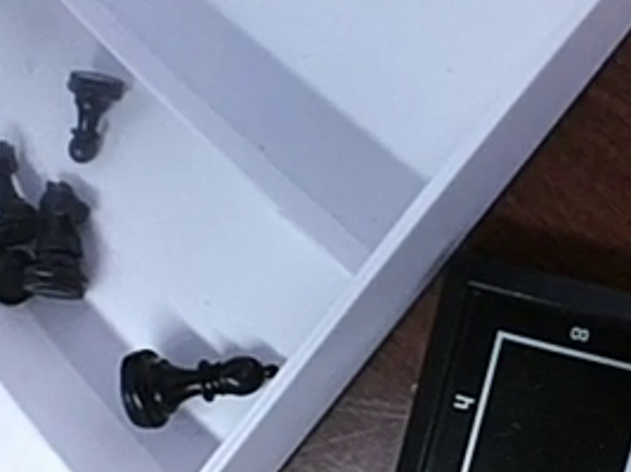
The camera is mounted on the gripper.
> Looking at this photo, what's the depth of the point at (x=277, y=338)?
It's 19.3 cm away.
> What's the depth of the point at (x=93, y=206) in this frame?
About 21.6 cm.
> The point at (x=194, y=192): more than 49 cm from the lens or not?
no
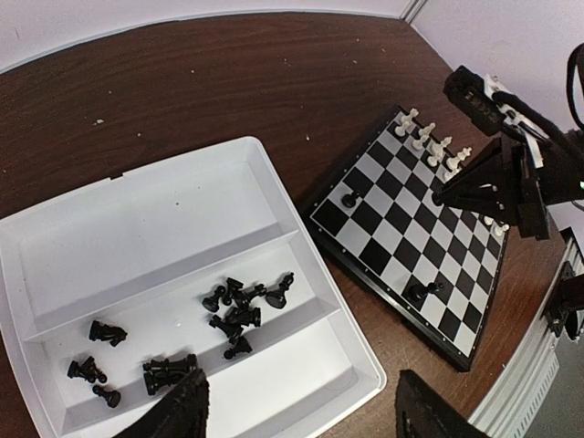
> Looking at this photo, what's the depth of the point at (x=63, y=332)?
It's 20.2 cm away.
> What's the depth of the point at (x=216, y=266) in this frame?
About 25.5 cm.
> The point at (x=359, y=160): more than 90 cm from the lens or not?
no
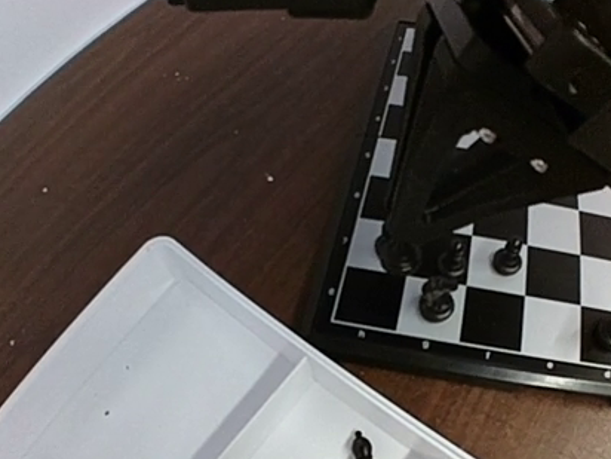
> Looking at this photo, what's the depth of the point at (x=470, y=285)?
It's 24.5 cm away.
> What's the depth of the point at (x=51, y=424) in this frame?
About 24.4 cm.
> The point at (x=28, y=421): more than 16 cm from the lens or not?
yes
